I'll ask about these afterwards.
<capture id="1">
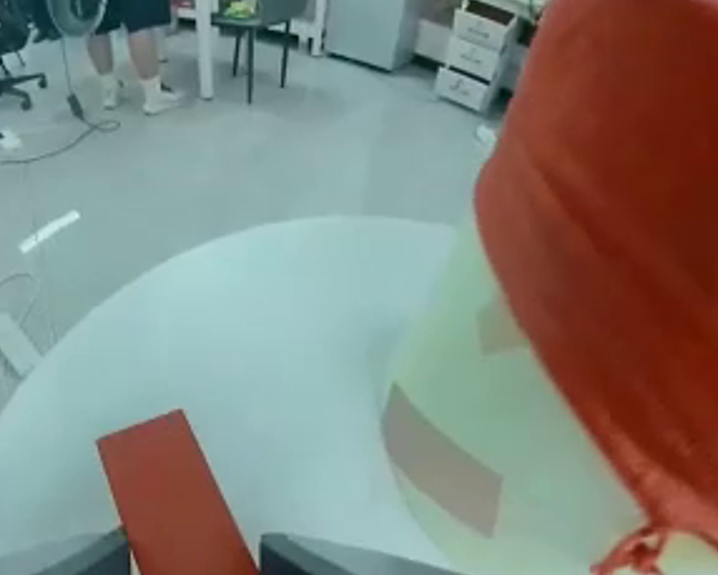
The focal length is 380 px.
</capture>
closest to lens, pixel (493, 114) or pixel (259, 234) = Pixel (259, 234).
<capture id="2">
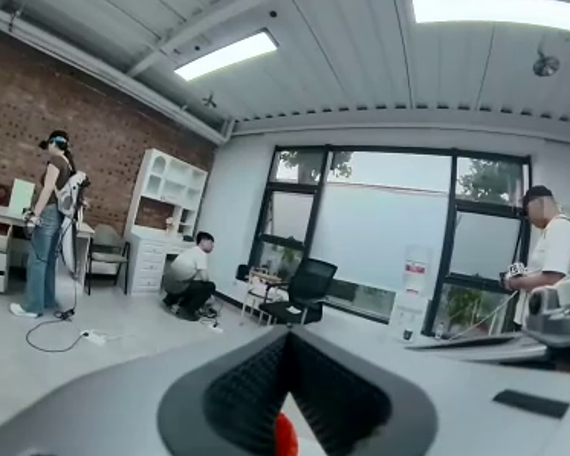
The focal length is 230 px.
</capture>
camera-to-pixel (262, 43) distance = 4.6 ft.
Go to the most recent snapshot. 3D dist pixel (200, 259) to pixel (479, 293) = 10.1 ft.
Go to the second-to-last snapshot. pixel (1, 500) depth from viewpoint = 0.4 ft.
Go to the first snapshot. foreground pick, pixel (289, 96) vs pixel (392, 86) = Pixel (289, 96).
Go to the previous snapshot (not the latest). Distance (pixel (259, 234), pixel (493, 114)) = 8.4 ft.
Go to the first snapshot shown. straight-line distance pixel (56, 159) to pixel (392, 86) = 6.4 ft.
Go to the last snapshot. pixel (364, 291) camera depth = 8.7 ft.
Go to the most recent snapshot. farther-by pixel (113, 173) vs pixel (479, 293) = 1.4 ft.
